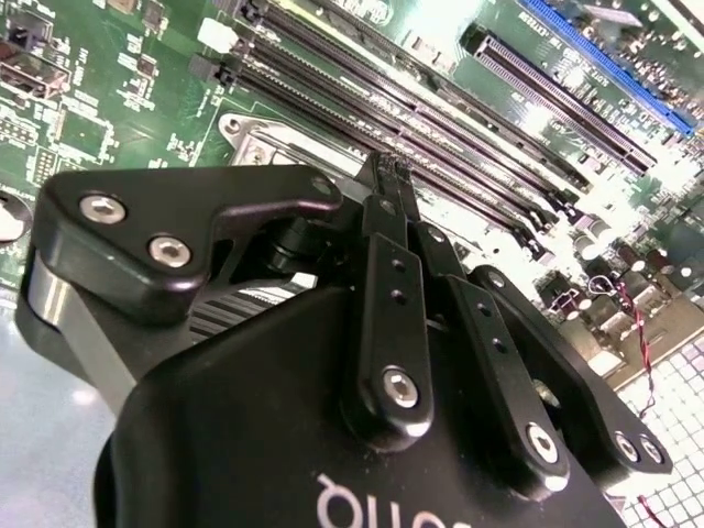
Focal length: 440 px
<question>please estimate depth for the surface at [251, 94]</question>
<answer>0.152 m from the camera.</answer>
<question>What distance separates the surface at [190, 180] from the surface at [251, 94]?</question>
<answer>It comes to 0.073 m.</answer>
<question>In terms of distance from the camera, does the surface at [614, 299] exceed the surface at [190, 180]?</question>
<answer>Yep.</answer>
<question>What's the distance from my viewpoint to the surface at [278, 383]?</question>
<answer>It's about 0.068 m away.</answer>
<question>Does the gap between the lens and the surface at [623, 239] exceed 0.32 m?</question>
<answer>Nope.</answer>
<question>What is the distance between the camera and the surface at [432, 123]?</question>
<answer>0.159 m or so.</answer>
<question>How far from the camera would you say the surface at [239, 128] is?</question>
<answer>0.159 m, roughly.</answer>
